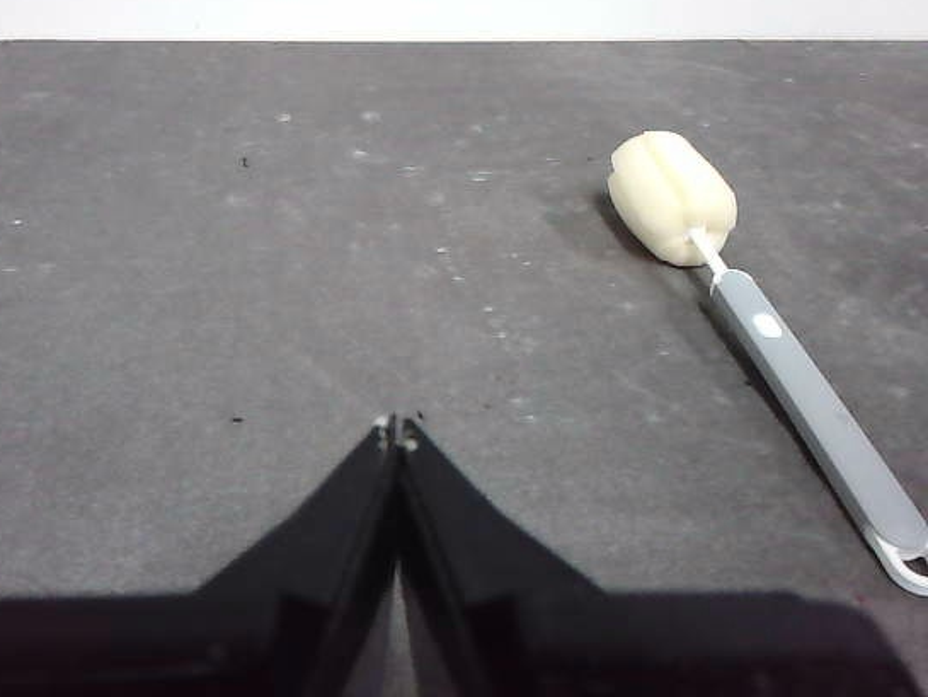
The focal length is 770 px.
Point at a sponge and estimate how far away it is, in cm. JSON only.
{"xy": [668, 193], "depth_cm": 40.5}
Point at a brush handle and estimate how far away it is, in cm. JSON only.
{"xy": [869, 491], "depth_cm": 27.1}
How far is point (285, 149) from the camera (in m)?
0.520
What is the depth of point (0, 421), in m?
0.293
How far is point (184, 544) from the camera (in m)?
0.250
